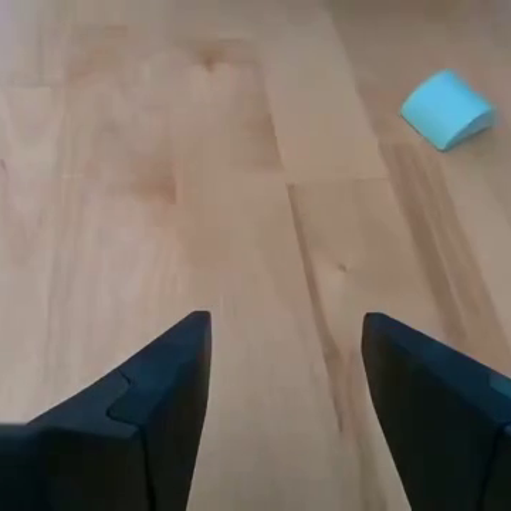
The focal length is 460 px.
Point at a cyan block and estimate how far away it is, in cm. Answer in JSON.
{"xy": [447, 112], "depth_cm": 21.0}
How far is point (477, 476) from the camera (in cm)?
6.3
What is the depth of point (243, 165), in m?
0.200
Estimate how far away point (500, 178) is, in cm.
21.2
